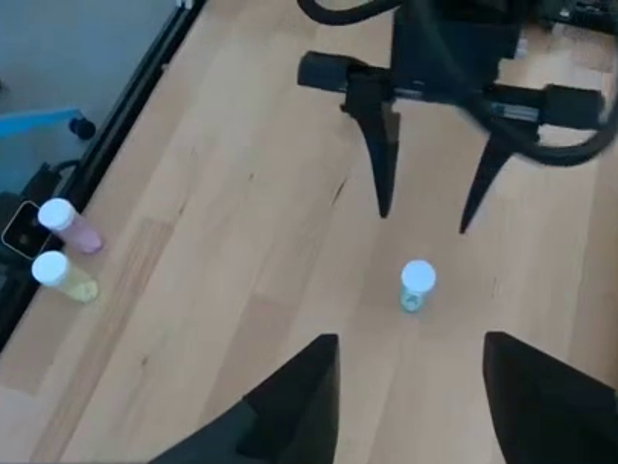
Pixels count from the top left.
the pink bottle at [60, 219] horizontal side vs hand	left
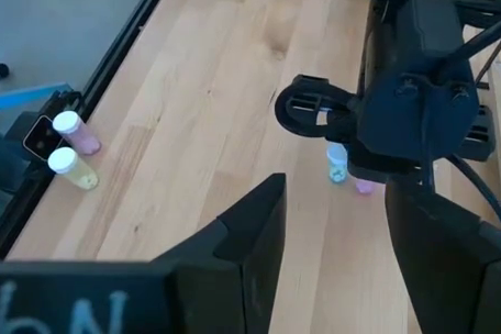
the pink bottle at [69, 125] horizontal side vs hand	left
